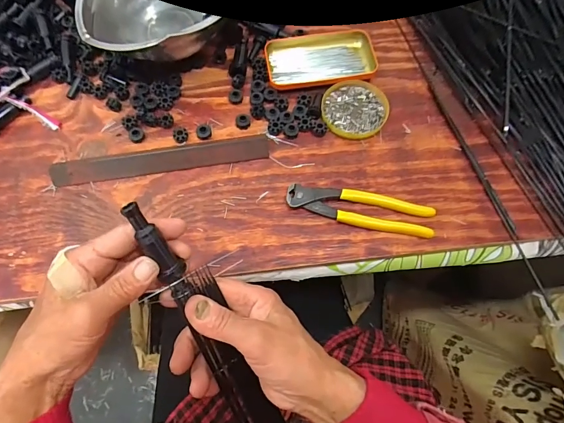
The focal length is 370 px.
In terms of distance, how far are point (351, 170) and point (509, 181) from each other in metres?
0.188

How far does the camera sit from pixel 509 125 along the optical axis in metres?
0.478

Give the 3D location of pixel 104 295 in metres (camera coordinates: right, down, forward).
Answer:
(-0.124, 0.058, 0.247)

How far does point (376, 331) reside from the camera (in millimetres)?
580

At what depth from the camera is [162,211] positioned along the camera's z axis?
42.7cm

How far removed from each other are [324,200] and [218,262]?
14.4 cm

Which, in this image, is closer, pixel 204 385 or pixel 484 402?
pixel 204 385

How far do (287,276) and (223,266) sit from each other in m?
0.081

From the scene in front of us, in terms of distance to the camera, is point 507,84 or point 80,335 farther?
point 507,84

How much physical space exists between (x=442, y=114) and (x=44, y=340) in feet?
1.631

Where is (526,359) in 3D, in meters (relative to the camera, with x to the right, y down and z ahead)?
(0.494, 0.301, 0.791)

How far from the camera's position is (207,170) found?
45.0 cm

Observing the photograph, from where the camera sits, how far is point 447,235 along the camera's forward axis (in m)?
0.432

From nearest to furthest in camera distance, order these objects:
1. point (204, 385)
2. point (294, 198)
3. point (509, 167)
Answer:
point (204, 385) < point (294, 198) < point (509, 167)

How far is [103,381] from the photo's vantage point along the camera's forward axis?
3.454 feet

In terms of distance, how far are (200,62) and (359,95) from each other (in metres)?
0.226

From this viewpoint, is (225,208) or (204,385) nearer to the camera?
(204,385)

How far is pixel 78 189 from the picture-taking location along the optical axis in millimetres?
435

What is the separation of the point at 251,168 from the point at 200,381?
0.852 feet

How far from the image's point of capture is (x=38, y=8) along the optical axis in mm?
518

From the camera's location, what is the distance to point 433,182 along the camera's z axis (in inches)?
17.92

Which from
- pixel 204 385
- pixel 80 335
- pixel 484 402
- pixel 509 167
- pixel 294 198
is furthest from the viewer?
pixel 484 402

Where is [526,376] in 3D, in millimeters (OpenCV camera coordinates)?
(420, 285, 672)
